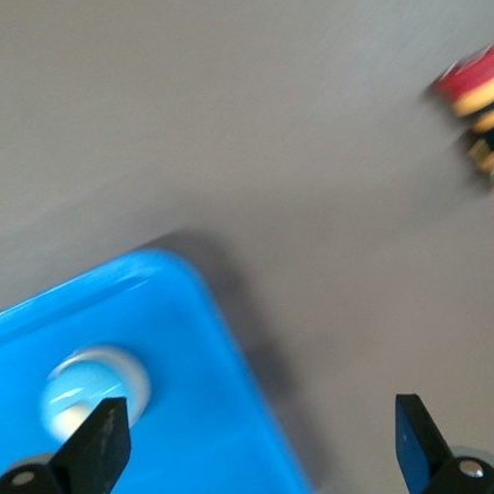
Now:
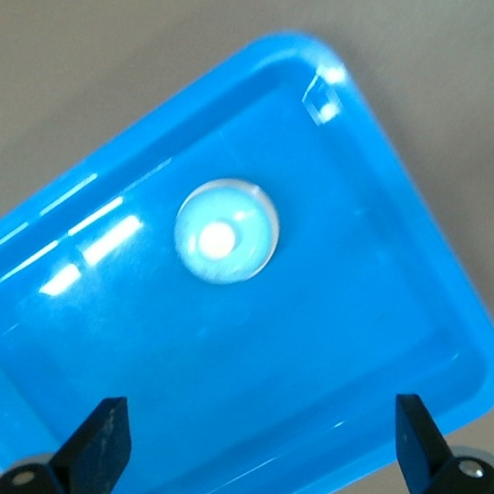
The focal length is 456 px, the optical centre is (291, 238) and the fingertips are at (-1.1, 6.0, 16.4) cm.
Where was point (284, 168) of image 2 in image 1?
[157, 340]
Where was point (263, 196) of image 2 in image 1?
[136, 361]
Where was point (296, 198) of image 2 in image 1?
[167, 366]
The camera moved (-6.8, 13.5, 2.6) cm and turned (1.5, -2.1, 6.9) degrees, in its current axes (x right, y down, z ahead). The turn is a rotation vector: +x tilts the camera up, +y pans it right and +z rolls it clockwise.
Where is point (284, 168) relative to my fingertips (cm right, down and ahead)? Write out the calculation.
Same point in image 1: (157, 340)
Lens distortion: small
With the camera's turn undone = (157, 340) rotated by (-1.5, 2.1, -6.9) degrees = (188, 366)
Shift in y = 366 - 168 = 198 px
Pixels from centre = 366 - 238 = 128 px
Depth = (focal length * move down - pixels from centre * move ahead) / shift = (456 * 13.5 - 128 * 2.6) / 198 = (6156 - 332.8) / 198 = 5823.2 / 198 = 29.4 cm
Right of the camera = (x - centre x) * depth / focal length = (284 - 291) * 29.4 / 456 = -0.5 cm
Down from the camera = (y - centre y) * depth / focal length = (168 - 238) * 29.4 / 456 = -4.5 cm
Offset = (right, down, depth) - fingertips = (-0.5, -4.5, 29.4) - (-1.1, 6.0, 16.4) = (0.6, -10.5, 13.0) cm
Between the fingers? no
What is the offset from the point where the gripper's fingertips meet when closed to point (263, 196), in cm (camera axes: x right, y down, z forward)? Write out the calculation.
Same point in image 1: (136, 361)
Lens distortion: small
With the camera's turn undone = (136, 361) rotated by (-1.5, 2.1, -6.9) degrees = (170, 389)
Shift in y = 389 - 196 = 193 px
Pixels from centre = 389 - 238 = 151 px
Depth = (focal length * move down - pixels from centre * move ahead) / shift = (456 * 13.5 - 151 * 2.6) / 193 = (6156 - 392.6) / 193 = 5763.4 / 193 = 29.9 cm
Right of the camera = (x - centre x) * depth / focal length = (263 - 291) * 29.9 / 456 = -1.8 cm
Down from the camera = (y - centre y) * depth / focal length = (196 - 238) * 29.9 / 456 = -2.8 cm
Offset = (right, down, depth) - fingertips = (-1.8, -2.8, 29.9) - (-1.1, 6.0, 16.4) = (-0.7, -8.8, 13.5) cm
Between the fingers? no
